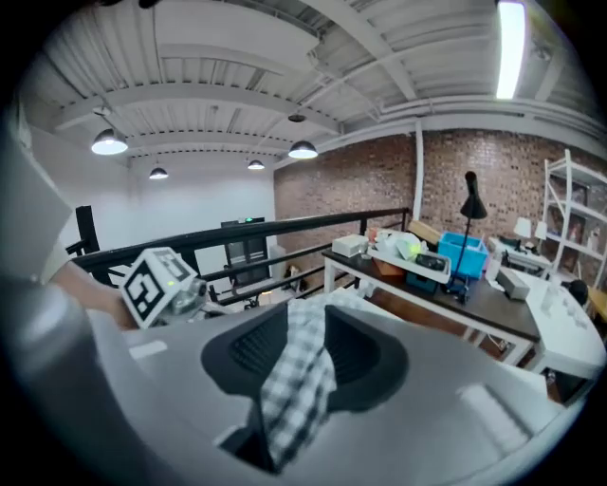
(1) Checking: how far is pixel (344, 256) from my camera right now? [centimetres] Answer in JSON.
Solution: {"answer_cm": 87.3}
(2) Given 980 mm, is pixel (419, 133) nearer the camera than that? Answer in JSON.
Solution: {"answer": false}
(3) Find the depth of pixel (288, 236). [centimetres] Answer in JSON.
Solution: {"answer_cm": 606.0}
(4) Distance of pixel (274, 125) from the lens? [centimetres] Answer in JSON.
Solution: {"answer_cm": 291.0}
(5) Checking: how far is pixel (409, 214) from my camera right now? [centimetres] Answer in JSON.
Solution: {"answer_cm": 227.7}
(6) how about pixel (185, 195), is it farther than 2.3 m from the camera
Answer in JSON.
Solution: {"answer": true}
